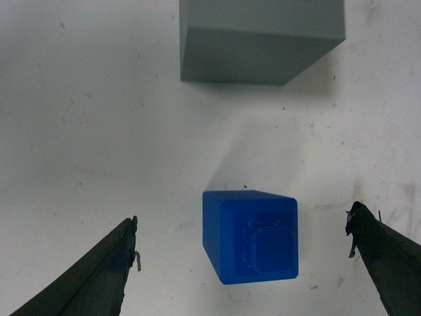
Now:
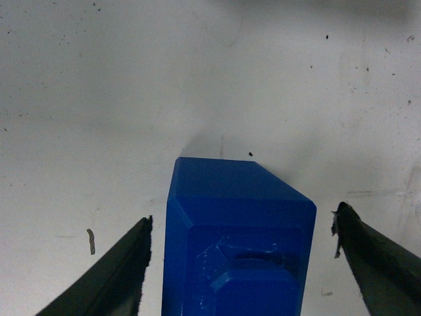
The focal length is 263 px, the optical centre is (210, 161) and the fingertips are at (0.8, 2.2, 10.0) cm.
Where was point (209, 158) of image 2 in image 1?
[221, 190]
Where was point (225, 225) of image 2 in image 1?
[252, 212]
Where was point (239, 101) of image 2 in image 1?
[234, 152]
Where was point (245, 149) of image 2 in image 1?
[240, 183]
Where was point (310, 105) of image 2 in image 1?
[280, 151]
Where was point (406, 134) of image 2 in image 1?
[345, 164]
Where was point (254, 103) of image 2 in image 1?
[244, 152]
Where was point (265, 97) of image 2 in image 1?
[250, 148]
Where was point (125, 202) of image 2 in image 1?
[162, 228]
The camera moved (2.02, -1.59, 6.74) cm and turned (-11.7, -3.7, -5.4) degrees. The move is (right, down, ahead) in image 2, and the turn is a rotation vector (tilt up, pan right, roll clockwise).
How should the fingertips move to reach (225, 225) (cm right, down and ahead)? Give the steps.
In image 1: (252, 212)
Lens distortion: small
Without the rotation = (252, 212) rotated by (11.7, 3.7, 5.4) degrees = (266, 162)
Shift in y = 162 - 225 = -63 px
Pixels from centre = 162 - 161 = 1 px
Depth = (focal length * move down - pixels from centre * move ahead) / shift = (263 * (-1.59) - 1 * 6.74) / (-63) = (-418.17 - 6.74) / (-63) = -424.91 / (-63) = 6.7 cm
Right of the camera = (x - centre x) * depth / focal length = (225 - 210) * 6.7 / 263 = 0.4 cm
Down from the camera = (y - centre y) * depth / focal length = (225 - 161) * 6.7 / 263 = 1.6 cm
From the fingertips = (right, down, depth) - fingertips = (0.4, 1.6, 6.7) - (0.8, 2.2, 10.0) = (-0.4, -0.6, -3.3) cm
Would closing now pinch that exact spot? no
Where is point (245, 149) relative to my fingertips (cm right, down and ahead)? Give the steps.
In image 1: (240, 183)
Lens distortion: small
Without the rotation = (240, 183) rotated by (11.7, 3.7, 5.4) degrees = (258, 133)
Shift in y = 133 - 149 = -16 px
Pixels from centre = 133 - 161 = -28 px
Depth = (focal length * move down - pixels from centre * move ahead) / shift = (263 * (-1.59) - (-28) * 6.74) / (-16) = (-418.17 - (-188.72)) / (-16) = -229.45 / (-16) = 14.3 cm
Right of the camera = (x - centre x) * depth / focal length = (245 - 210) * 14.3 / 263 = 1.9 cm
Down from the camera = (y - centre y) * depth / focal length = (149 - 161) * 14.3 / 263 = -0.7 cm
From the fingertips = (right, down, depth) - fingertips = (1.9, -0.7, 14.3) - (0.8, 2.2, 10.0) = (1.1, -2.9, 4.3) cm
Would closing now pinch that exact spot? no
